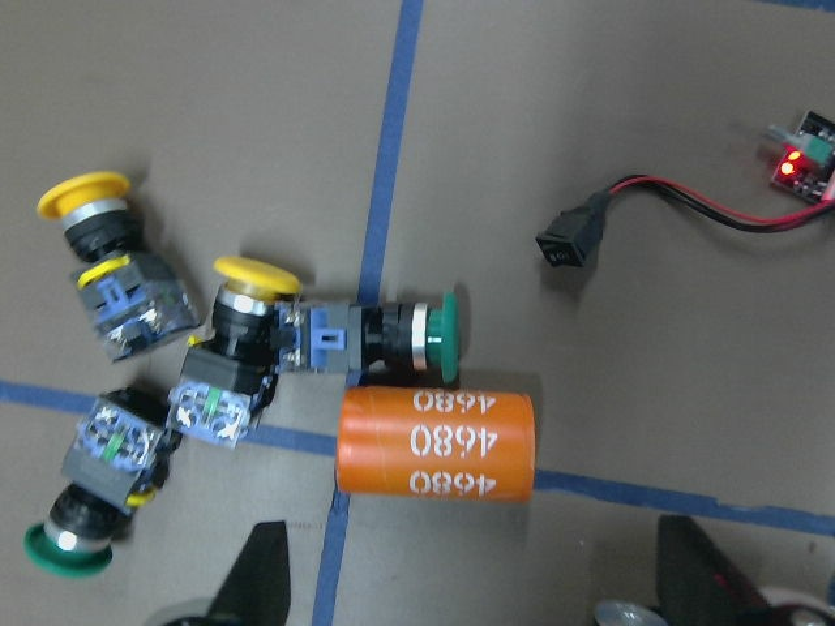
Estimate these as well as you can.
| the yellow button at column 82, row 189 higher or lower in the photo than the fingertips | higher |
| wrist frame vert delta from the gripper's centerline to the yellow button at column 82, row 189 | up by 9.9 centimeters |
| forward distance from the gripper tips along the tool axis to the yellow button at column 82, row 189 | 10.9 centimeters |
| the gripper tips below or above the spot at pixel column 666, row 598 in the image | above |
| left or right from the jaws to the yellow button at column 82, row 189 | left |
